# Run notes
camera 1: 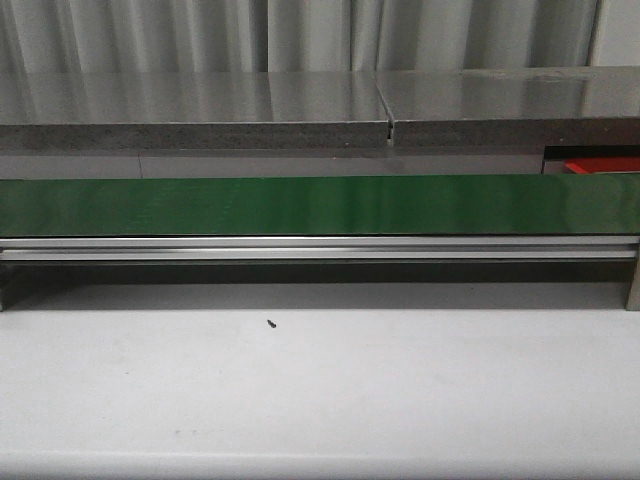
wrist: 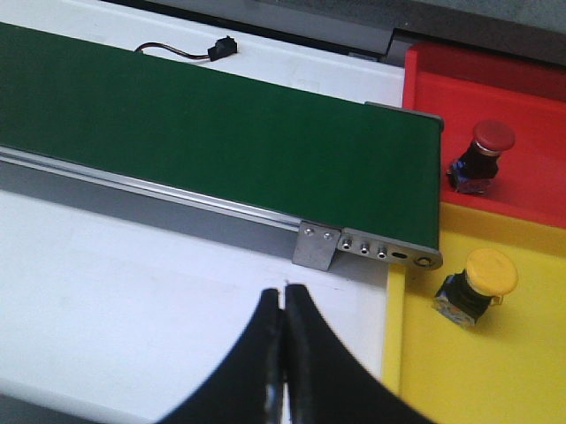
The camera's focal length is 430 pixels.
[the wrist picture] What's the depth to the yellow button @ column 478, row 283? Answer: 12.5 inches
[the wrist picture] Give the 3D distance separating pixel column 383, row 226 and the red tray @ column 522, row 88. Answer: 13.8 inches
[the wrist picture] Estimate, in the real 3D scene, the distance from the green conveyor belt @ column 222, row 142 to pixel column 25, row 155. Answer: 6.3 inches
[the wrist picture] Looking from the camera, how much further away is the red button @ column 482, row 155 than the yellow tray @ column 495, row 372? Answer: 2.2 inches
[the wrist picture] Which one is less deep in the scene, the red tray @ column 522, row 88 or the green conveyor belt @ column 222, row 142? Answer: the green conveyor belt
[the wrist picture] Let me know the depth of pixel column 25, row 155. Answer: 14.1 inches
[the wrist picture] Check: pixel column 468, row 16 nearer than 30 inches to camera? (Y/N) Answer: Y
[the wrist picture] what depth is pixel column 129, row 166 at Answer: 14.1 inches
